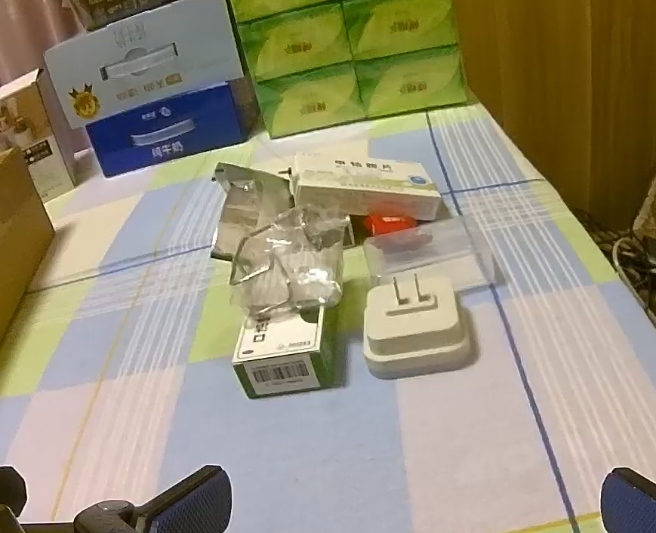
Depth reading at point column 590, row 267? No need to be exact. 38 centimeters.
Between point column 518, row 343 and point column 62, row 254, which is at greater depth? Point column 62, row 254.
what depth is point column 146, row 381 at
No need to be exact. 39 centimeters.
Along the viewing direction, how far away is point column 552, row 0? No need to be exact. 83 centimeters.
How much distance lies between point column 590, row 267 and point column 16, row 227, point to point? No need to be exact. 58 centimeters.
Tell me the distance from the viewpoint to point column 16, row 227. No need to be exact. 58 centimeters.
